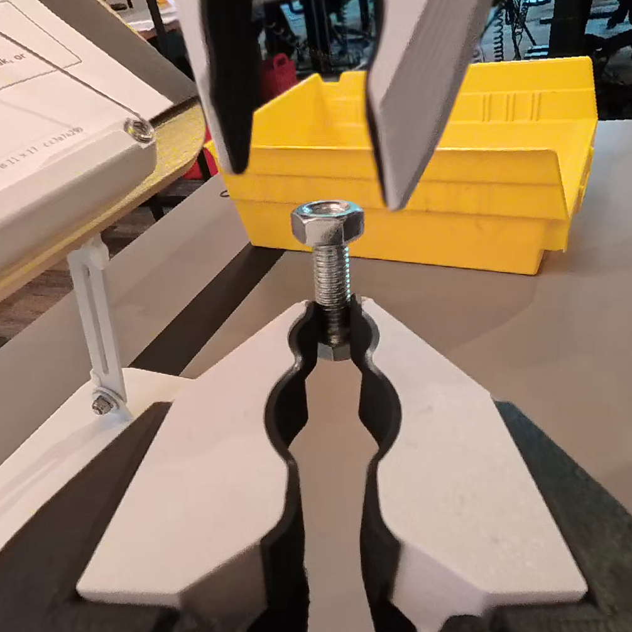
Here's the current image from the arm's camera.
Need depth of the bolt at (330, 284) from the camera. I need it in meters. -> 0.13 meters
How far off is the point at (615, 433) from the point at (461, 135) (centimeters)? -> 37 centimeters
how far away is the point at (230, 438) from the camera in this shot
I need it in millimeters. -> 86 millimeters
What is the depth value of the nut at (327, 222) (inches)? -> 5 inches
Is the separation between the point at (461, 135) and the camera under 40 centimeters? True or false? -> false
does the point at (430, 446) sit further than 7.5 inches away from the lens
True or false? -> false
